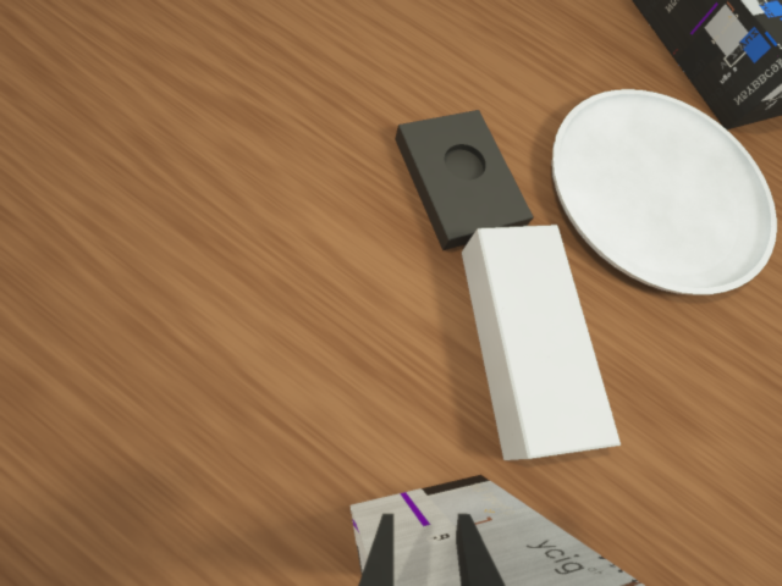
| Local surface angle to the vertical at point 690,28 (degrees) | 0 |
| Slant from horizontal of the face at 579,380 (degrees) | 0 |
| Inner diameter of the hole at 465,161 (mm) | 29 |
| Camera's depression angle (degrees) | 67 |
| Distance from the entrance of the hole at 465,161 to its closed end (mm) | 6 |
